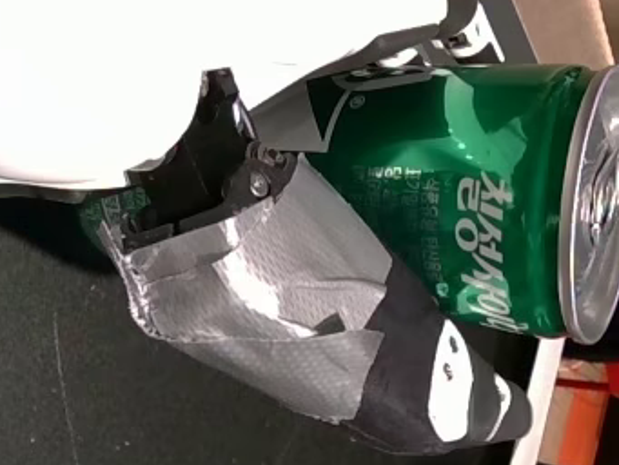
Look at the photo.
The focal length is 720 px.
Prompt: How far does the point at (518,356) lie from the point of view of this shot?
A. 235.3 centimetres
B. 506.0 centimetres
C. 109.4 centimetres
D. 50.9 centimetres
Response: D

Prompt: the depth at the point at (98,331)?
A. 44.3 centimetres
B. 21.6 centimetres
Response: B

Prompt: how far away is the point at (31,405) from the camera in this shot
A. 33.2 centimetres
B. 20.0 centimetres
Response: B

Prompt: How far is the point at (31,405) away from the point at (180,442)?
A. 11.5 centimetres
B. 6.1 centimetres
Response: B

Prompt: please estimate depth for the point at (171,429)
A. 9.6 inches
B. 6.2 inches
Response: A

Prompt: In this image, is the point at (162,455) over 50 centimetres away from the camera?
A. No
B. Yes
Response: A

